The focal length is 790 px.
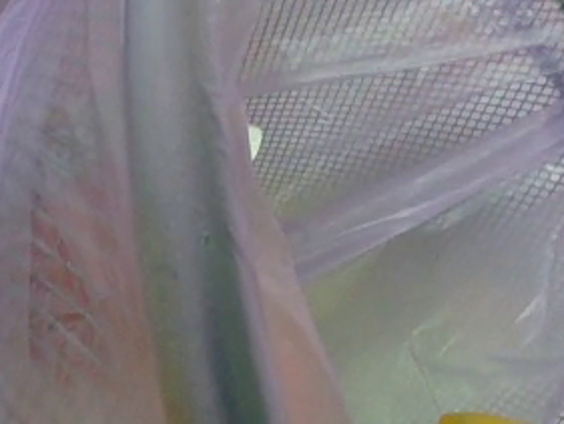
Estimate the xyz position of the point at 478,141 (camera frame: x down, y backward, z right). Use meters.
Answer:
(-0.025, -0.284, 0.068)

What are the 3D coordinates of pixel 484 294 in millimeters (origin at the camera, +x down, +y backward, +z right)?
(29, -296, 72)

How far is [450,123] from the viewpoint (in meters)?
0.282

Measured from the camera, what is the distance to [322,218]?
28.5cm

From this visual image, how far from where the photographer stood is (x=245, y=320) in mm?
79

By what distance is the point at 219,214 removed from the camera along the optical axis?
3.31 inches

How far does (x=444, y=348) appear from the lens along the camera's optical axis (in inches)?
11.80

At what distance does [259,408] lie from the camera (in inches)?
3.06

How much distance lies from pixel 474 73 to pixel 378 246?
0.232ft

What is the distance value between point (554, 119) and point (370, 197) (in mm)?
69

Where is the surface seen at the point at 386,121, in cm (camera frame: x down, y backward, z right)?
(-3.2, -27.7, 3.5)

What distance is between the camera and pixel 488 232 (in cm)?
29.3

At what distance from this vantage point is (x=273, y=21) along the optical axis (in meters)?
0.248

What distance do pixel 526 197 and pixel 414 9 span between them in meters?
0.080

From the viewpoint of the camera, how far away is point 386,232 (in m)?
0.289
